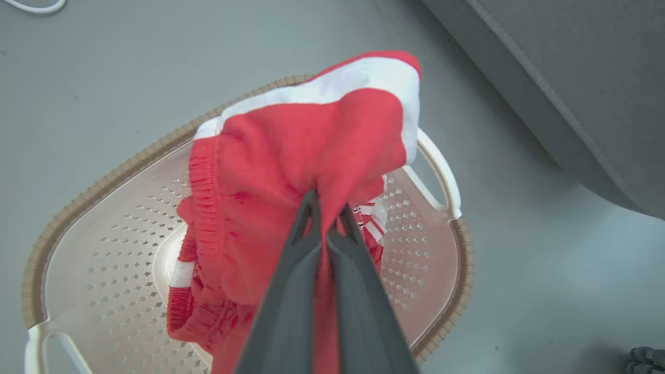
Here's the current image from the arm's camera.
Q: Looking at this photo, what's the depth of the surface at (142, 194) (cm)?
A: 23.8
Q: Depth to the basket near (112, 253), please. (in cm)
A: 24.3
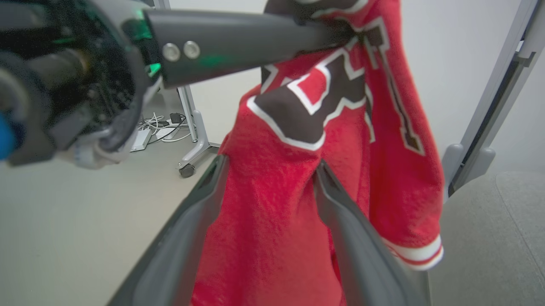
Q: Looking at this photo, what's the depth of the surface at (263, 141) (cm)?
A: 10.2
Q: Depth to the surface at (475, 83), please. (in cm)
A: 50.0
